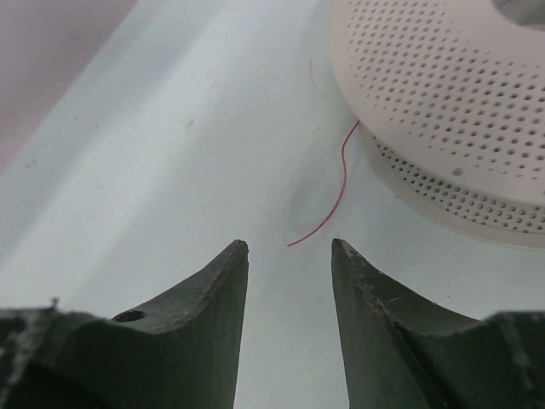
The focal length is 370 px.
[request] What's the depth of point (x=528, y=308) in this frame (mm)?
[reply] 162 millimeters
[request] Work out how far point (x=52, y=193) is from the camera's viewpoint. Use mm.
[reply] 328 millimeters
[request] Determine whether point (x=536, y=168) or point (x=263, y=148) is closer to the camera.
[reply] Point (x=536, y=168)
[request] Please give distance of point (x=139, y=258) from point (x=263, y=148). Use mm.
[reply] 118 millimeters
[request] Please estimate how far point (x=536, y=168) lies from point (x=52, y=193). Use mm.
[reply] 351 millimeters
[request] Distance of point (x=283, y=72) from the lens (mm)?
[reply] 271 millimeters
